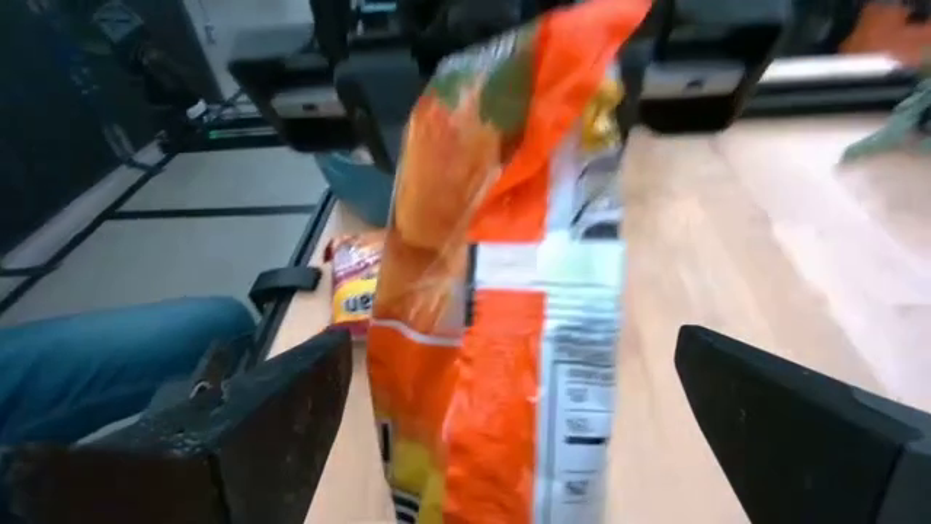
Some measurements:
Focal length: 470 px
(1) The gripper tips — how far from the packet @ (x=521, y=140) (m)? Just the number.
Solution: 0.05
